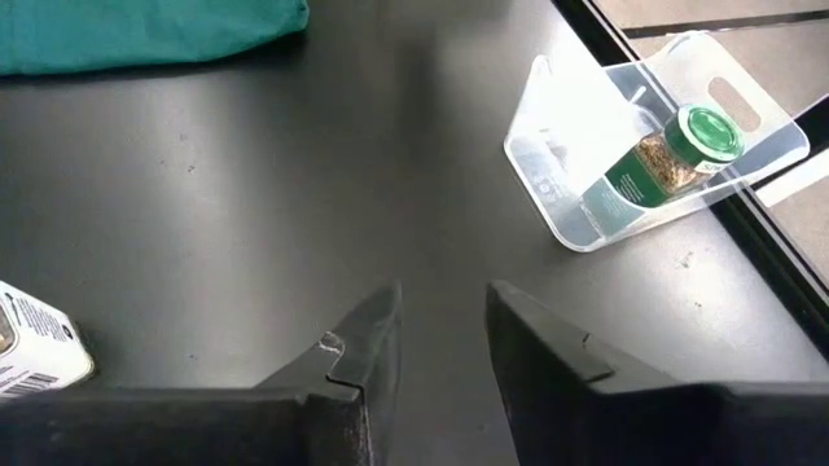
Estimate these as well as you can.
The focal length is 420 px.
1. Which way should the camera turn, left or right, for the green-lidded jar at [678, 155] to still be visible after whatever is at the centre of the current view has left the frame?
right
2. To push the lid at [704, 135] off the nearer of the photo's left and right edges, which side of it do I poke, right or left?
left
